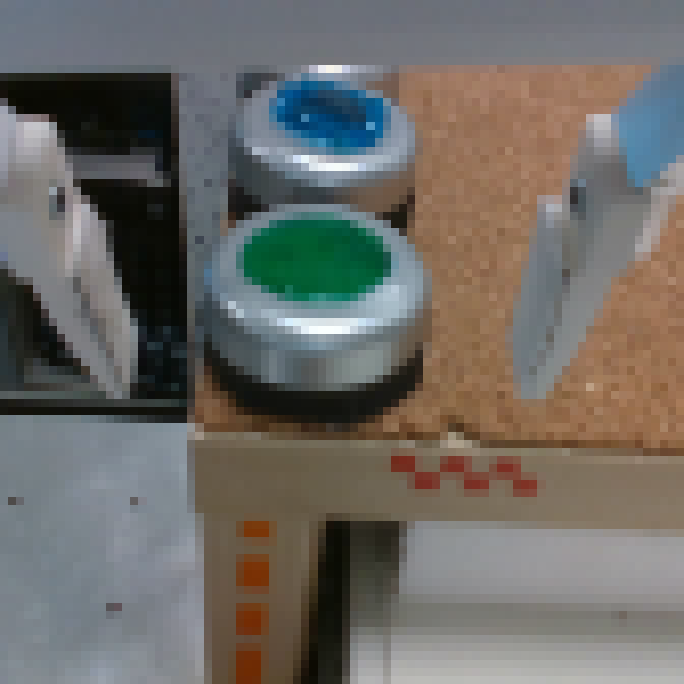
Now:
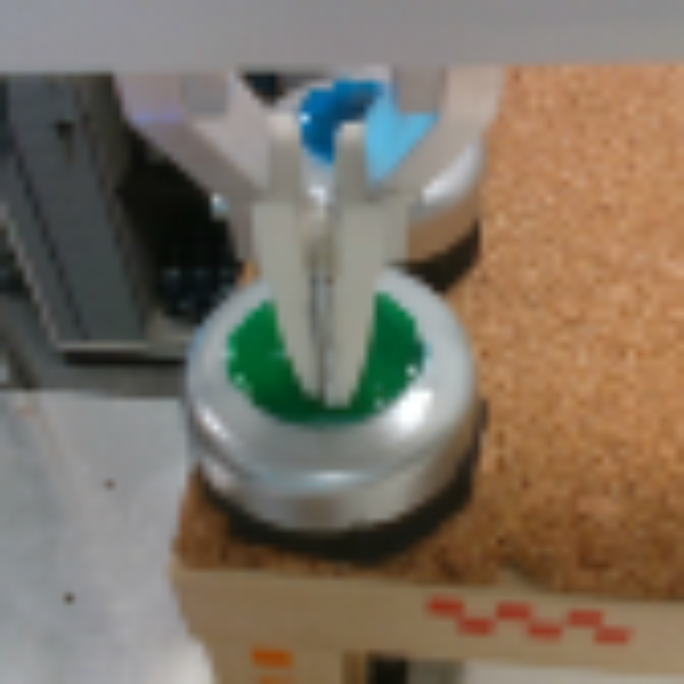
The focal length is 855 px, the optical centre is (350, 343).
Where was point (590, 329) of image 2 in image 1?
[497, 276]
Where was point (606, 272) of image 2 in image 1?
[507, 239]
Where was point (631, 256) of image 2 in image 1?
[524, 228]
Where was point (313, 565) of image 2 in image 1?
[305, 427]
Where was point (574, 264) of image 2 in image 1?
[482, 233]
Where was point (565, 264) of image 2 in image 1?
[476, 232]
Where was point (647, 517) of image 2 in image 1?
[548, 394]
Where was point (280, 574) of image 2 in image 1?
[279, 435]
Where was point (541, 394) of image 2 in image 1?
[465, 318]
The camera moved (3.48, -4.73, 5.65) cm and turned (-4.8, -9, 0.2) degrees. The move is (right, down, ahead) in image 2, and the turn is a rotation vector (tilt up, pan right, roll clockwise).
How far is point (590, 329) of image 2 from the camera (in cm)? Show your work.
Same point in image 1: (497, 276)
Lens distortion: small
Corrected for the turn = (497, 276) rotated by (4.8, 9, -0.2) degrees = (642, 198)
Parallax in y = 198 − 329 = -131 px
Pixels from centre = 198 − 343 = -145 px
Depth = (focal length × move down − pixels from centre × move ahead) / parallax = (855 × (-4.73) − (-145) × 5.65) / (-131) = (-4044.15 − (-819.25)) / (-131) = -3224.9 / (-131) = 24.6 cm
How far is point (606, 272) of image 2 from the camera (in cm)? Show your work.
Same point in image 1: (507, 239)
Lens distortion: small
Corrected for the turn = (507, 239) rotated by (4.8, 9, -0.2) degrees = (654, 158)
Parallax in y = 158 − 272 = -114 px
Pixels from centre = 158 − 343 = -185 px
Depth = (focal length × move down − pixels from centre × move ahead) / parallax = (855 × (-4.73) − (-185) × 5.65) / (-114) = (-4044.15 − (-1045.25)) / (-114) = -2998.9 / (-114) = 26.3 cm
